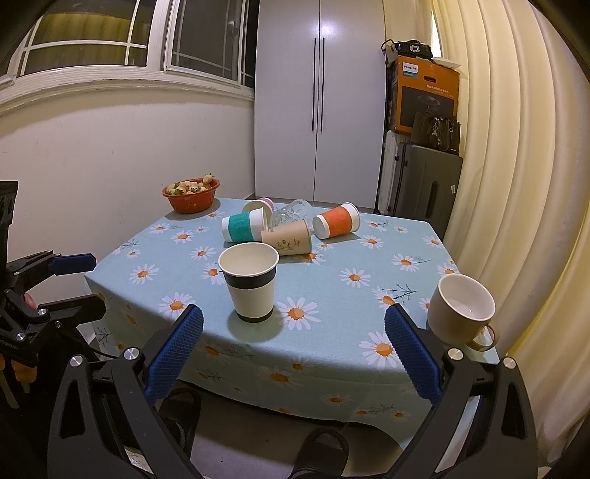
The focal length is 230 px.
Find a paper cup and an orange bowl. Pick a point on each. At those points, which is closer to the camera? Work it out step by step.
Paper cup: at (249, 265), depth ≈ 29.1 cm
Orange bowl: at (197, 202), depth ≈ 60.2 cm
Depths: 29.1 < 60.2
Closer: paper cup
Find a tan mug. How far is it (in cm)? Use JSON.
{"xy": [461, 301], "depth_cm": 28.0}
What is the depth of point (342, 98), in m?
1.372
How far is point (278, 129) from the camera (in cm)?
159.5
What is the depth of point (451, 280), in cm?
27.7
